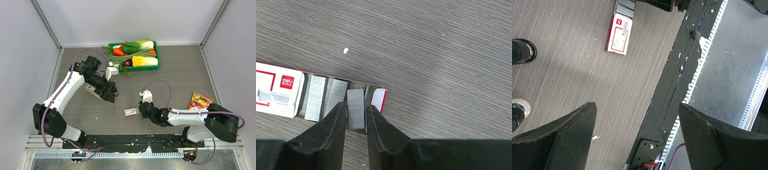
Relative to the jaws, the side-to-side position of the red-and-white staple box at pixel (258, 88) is 8 centimeters left.
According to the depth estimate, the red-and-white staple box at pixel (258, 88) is 16 centimeters from the camera.
